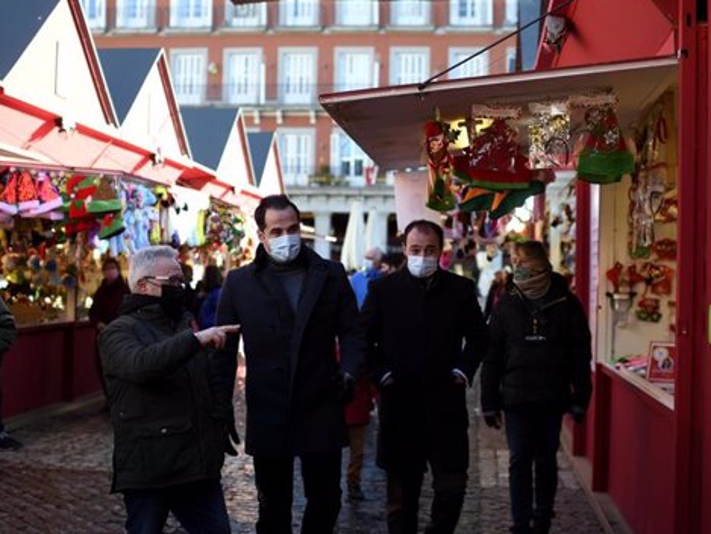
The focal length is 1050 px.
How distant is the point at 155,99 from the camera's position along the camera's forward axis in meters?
18.1

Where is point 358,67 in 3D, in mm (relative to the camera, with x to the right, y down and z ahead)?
(138, -9291, 49099)

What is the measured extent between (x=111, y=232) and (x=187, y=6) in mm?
41392

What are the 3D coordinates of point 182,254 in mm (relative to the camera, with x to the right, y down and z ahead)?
(-2656, -198, 16156)

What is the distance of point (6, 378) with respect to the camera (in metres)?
11.3

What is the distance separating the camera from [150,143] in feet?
53.2

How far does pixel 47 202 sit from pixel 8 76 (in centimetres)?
217

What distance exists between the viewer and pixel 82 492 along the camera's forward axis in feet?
26.1

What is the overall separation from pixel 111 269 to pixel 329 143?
1464 inches

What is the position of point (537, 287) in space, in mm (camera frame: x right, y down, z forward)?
(1081, 122, 6275)

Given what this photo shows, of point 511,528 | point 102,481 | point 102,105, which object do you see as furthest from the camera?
point 102,105

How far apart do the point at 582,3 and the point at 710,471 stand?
5384 mm

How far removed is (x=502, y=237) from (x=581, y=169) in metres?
11.0

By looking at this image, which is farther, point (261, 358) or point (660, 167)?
point (660, 167)

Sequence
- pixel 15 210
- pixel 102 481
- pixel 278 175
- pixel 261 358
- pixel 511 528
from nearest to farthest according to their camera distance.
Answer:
pixel 261 358, pixel 511 528, pixel 102 481, pixel 15 210, pixel 278 175

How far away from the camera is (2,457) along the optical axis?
31.0 feet

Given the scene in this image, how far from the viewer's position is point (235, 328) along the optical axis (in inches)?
173

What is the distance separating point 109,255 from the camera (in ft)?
46.2

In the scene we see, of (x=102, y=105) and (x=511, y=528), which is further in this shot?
(x=102, y=105)

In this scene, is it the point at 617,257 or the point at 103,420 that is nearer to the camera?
the point at 617,257

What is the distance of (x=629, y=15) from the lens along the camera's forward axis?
7140 mm

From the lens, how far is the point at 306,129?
49.1 metres

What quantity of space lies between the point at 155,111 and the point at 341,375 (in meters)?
14.1
